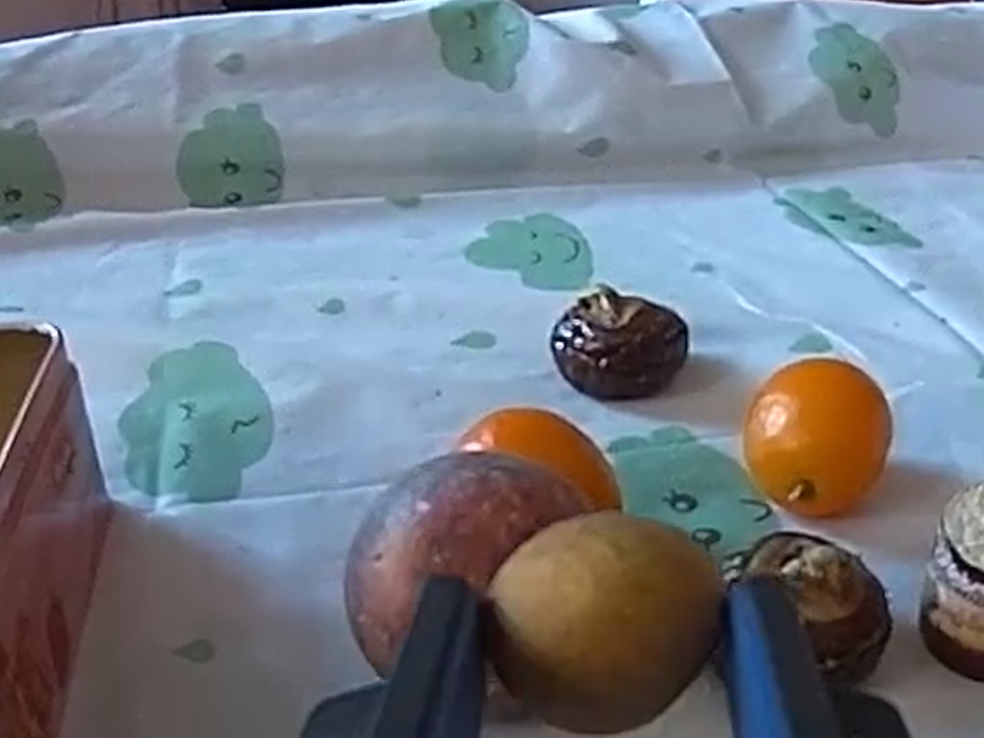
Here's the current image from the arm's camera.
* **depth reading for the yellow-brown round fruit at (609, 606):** 0.113 m
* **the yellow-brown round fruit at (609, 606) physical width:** 0.025 m
